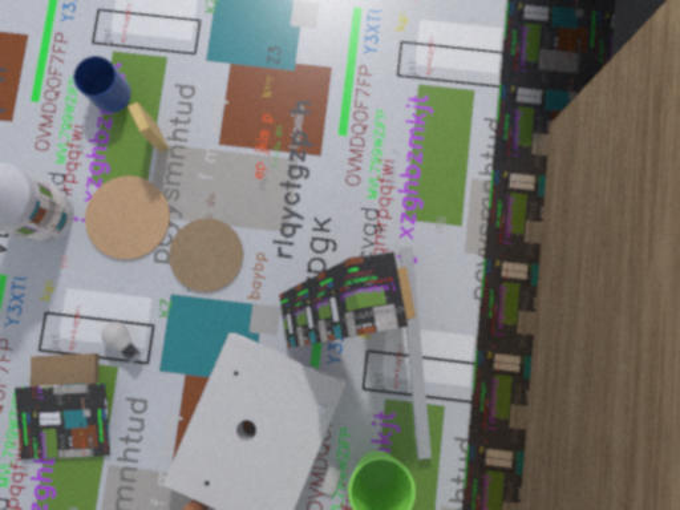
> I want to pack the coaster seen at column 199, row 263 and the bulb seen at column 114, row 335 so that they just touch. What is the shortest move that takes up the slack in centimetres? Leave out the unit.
7.8
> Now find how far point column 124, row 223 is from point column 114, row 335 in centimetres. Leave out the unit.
13.3
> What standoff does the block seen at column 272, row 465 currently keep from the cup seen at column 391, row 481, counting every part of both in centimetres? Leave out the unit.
4.3
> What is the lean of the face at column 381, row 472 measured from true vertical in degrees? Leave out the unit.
90
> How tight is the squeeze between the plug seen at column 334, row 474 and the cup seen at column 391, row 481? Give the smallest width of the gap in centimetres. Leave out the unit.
1.6
